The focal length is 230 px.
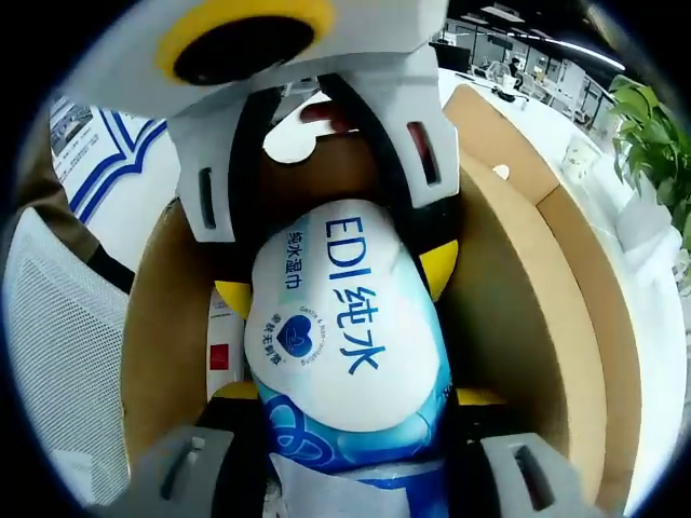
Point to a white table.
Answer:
(637, 324)

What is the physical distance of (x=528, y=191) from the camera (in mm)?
150

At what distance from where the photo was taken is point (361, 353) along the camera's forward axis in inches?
3.00

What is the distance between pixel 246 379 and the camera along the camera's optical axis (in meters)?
0.104

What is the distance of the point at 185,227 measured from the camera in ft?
0.350

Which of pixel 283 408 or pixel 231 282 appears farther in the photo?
pixel 231 282

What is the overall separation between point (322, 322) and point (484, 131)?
14.3cm

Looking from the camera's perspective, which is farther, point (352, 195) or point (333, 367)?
point (352, 195)

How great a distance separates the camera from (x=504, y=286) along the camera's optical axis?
7.0 cm

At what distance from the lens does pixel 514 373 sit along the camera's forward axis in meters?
0.064

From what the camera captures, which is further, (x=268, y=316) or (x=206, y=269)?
(x=206, y=269)

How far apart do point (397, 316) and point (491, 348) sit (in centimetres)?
4.3

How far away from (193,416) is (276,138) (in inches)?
13.61

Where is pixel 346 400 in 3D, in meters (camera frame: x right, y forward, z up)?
(-0.004, 0.069, -0.041)

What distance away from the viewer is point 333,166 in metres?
0.112

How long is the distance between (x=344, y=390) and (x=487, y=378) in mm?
63

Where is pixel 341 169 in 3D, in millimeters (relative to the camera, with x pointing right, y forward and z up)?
(-8, 115, 59)

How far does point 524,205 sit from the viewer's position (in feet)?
0.406
